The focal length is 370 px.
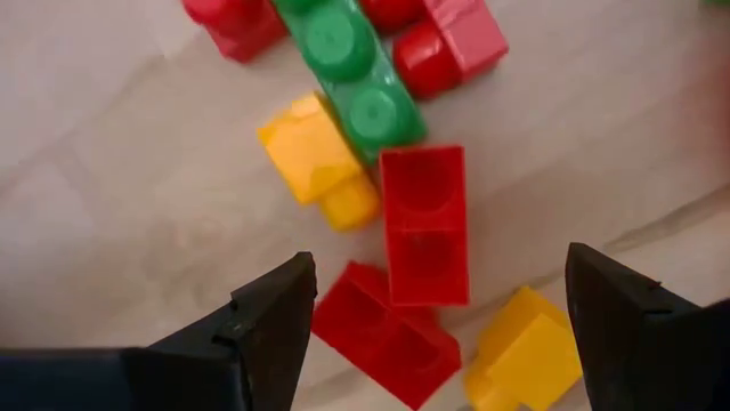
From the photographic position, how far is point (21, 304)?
23.0cm

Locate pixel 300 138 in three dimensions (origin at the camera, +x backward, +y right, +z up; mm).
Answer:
(-152, -28, 29)

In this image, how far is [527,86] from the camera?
0.165 meters

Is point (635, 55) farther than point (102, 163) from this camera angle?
No

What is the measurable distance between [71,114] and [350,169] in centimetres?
16.7

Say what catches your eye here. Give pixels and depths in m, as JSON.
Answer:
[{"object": "red two-stud block", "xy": [422, 224], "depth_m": 0.146}, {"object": "yellow block", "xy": [316, 161], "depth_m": 0.153}]

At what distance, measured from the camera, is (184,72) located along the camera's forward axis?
0.187 m

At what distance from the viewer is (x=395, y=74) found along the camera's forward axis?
0.150m

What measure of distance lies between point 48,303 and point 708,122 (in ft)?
1.196

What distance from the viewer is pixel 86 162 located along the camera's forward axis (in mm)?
205

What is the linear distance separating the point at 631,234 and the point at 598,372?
115 millimetres

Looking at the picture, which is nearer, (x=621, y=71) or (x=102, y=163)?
(x=621, y=71)

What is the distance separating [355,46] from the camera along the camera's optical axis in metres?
0.138

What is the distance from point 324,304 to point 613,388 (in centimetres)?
10.8

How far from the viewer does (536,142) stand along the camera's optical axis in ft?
0.553

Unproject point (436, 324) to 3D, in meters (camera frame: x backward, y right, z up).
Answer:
(-0.179, 0.033, -0.056)

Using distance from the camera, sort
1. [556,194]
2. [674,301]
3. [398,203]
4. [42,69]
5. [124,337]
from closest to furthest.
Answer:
1. [674,301]
2. [398,203]
3. [556,194]
4. [42,69]
5. [124,337]

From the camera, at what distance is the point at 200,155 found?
0.636ft
